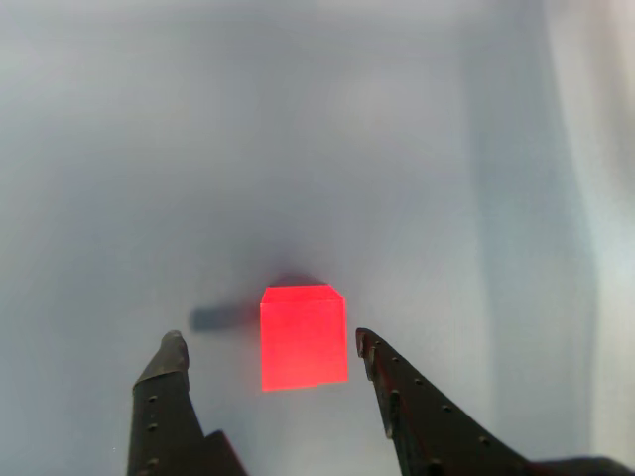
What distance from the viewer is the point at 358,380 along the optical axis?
0.15 meters

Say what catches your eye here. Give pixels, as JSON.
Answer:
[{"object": "red cube", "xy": [303, 337]}]

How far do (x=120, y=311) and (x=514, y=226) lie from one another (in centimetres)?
25.2

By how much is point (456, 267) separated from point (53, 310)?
24.0 cm

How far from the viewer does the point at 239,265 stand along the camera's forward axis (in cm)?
14.5

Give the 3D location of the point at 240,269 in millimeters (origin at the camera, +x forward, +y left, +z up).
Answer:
(145, 42, -19)

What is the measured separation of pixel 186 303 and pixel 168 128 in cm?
10.1

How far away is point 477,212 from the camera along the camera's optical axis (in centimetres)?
16.2

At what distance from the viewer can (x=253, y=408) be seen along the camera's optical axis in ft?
0.48

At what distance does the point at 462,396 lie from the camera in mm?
163

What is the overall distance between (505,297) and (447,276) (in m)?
0.04

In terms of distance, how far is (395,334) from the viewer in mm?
157

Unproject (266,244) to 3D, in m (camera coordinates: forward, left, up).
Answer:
(0.147, 0.027, -0.004)

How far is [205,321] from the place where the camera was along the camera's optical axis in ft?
0.47

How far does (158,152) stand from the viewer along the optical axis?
139mm
